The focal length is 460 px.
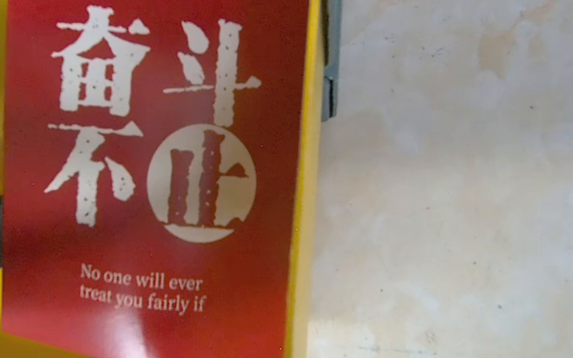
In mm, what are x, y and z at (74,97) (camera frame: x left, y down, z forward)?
(58, -21, 117)

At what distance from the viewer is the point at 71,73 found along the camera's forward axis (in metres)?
0.116

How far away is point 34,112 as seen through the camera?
0.384 ft

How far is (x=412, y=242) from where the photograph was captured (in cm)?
22.2

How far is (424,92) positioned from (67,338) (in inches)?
7.00

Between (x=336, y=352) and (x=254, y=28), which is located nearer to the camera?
(x=254, y=28)

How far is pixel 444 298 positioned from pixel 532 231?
45mm

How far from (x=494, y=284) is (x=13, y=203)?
192 mm

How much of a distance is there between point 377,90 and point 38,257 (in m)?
0.164

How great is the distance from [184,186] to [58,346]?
0.187 ft

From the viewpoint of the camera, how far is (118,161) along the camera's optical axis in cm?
12.0

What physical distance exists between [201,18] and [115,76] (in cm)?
2.7

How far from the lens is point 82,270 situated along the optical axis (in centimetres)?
12.4

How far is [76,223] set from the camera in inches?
4.82

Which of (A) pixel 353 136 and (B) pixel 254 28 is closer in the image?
(B) pixel 254 28

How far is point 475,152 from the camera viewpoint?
0.221 m

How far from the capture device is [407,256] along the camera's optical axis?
0.727ft

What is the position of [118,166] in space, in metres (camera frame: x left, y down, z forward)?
(0.046, -0.003, 0.121)

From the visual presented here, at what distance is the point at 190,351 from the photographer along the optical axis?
12.9 cm

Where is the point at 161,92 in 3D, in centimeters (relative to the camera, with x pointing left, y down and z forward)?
(3.4, -2.1, 11.8)
